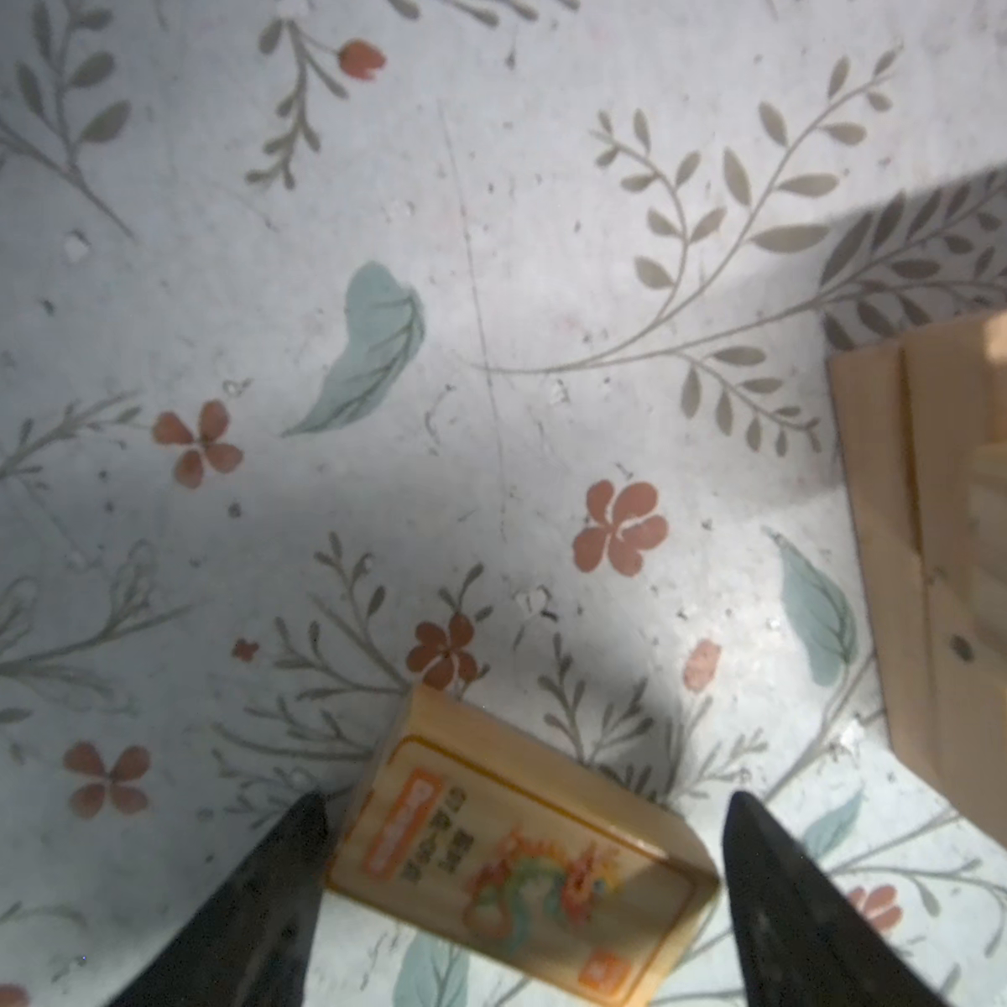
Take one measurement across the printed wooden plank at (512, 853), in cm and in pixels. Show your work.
Real size ≈ 5.8 cm
Edges: (363, 777), (690, 943)
Size in pixels = √((690 − 363)² + (943 − 777)²) = 367 px
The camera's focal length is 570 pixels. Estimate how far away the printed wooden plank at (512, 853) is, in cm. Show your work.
Depth = focal length × real size / size in pixels = 570 × 5.8 / 367 = 9.0 cm
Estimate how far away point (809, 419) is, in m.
0.10
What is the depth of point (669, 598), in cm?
10.1
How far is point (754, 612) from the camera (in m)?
0.10
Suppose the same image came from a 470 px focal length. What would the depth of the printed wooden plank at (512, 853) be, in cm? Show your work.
Depth = focal length × real size / size in pixels = 470 × 5.8 / 367 = 7.4 cm
